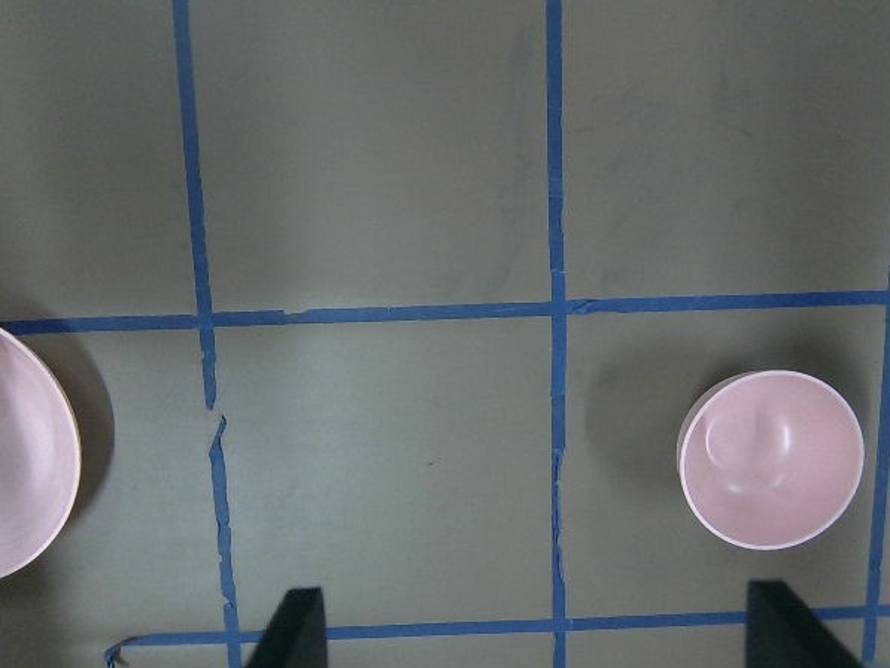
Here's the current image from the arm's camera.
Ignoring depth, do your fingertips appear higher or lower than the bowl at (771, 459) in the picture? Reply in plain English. In the picture, the fingertips appear lower than the bowl at (771, 459).
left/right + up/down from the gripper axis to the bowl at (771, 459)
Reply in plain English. It's 19.2cm to the right and 5.4cm down in the gripper's frame.
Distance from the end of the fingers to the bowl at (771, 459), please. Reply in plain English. Around 38.5cm, I'd say.
